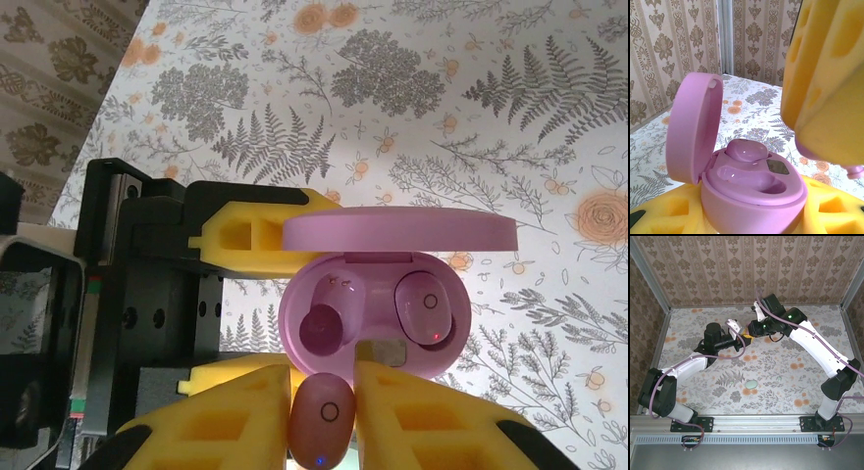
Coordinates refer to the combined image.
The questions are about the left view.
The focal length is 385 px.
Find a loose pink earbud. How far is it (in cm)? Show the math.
Location: (328, 424)
Edge pixels: (291, 417), (352, 426)
Span in the image = √((352 − 291)² + (426 − 417)²) = 62 px
Real span ≈ 1.4 cm
Distance = focal length × real span / span in the image = 385 × 1.4 / 62 = 8.7 cm
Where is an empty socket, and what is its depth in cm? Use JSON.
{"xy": [320, 332], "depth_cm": 11.2}
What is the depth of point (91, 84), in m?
0.606
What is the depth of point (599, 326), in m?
0.299
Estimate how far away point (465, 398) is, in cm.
7.0
